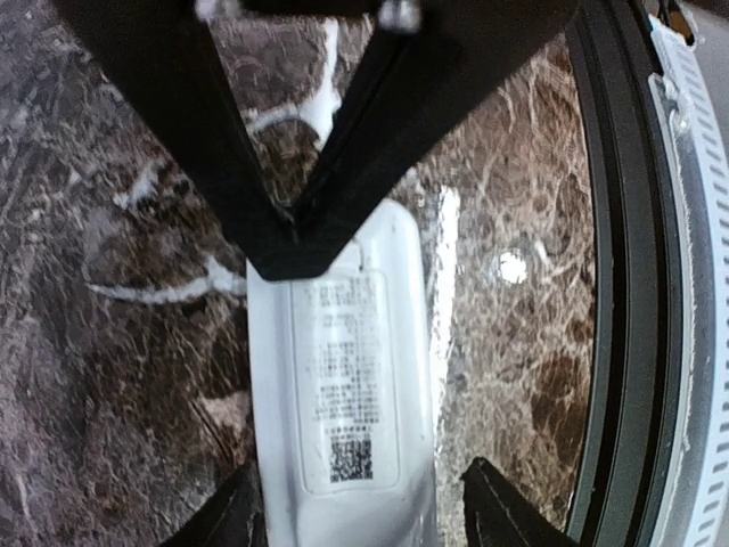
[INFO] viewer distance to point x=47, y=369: 4 in.
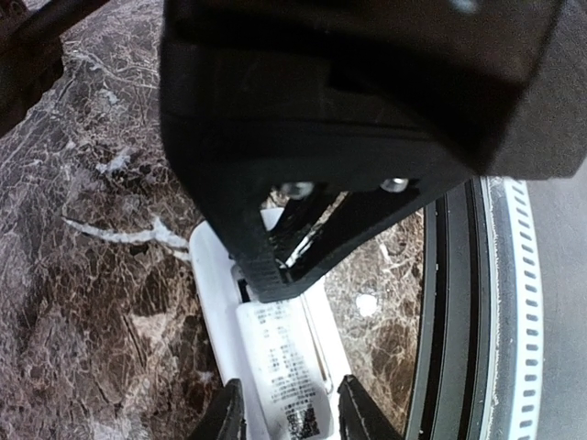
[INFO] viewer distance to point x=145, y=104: 6 in.
